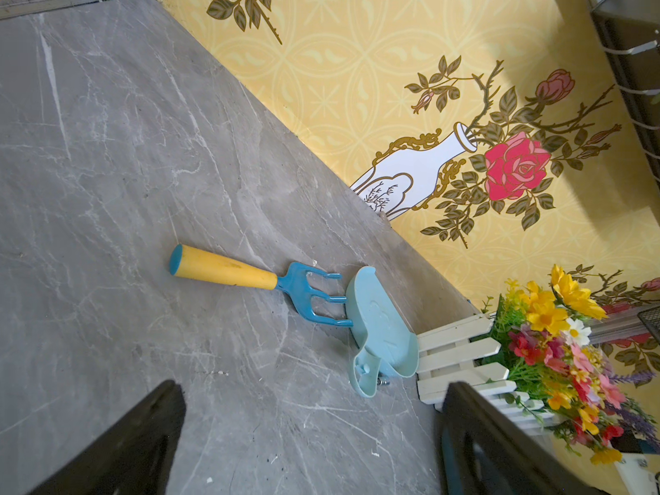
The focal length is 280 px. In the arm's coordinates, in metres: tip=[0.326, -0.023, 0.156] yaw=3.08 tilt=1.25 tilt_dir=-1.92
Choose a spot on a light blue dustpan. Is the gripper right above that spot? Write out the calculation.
Light blue dustpan: pixel (386, 341)
Going straight down, the gripper lands at: (164, 436)
Offset right in the picture ≈ 0.270 m
Offset up in the picture ≈ 0.121 m
Picture right, in the arm's axes = (cos(yaw), sin(yaw)) = (cos(3.08), sin(3.08)) = (-0.998, 0.062)
Picture up, in the arm's axes = (-sin(yaw), cos(yaw)) = (-0.062, -0.998)
Move = offset right · picture right + offset up · picture up = 0.270 · (-0.998, 0.062) + 0.121 · (-0.062, -0.998) = (-0.277, -0.104) m
Goal = tip + move = (0.326, -0.023) + (-0.277, -0.104) = (0.049, -0.127) m
Length of the move = √((-0.277)² + (-0.104)²) = 0.296 m
Lined up (within 0.02 m)? 0.296 ≥ 0.02, so no
